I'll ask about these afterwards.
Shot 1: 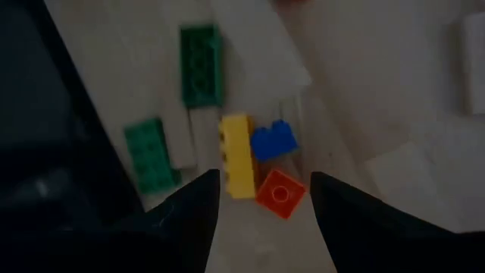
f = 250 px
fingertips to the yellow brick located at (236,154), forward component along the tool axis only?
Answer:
7.9 cm
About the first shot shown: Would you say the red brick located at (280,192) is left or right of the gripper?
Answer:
right
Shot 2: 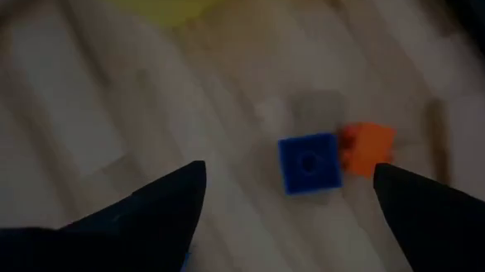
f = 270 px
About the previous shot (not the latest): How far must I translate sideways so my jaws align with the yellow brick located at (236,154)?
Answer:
left 1.7 cm
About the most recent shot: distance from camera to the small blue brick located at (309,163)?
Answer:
15.5 cm
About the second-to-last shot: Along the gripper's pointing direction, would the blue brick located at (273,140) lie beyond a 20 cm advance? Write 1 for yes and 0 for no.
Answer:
0
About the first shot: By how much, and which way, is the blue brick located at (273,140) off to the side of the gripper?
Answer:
right 1.1 cm
